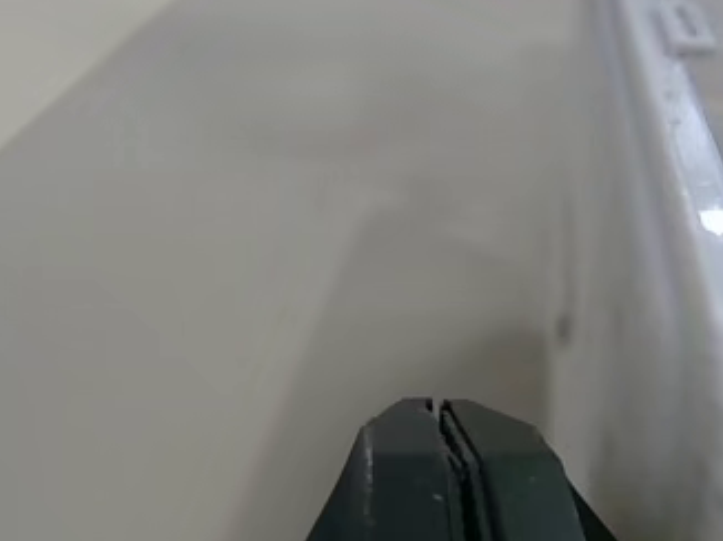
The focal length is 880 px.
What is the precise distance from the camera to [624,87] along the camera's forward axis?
13.3cm

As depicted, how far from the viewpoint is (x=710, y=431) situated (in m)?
0.07

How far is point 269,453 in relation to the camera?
213mm

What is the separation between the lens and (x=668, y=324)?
82 millimetres

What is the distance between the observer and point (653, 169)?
0.11 m

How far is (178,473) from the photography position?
0.21 metres

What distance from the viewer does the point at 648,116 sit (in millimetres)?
119

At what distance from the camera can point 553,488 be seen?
0.07 m

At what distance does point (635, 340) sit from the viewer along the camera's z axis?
9.3 centimetres
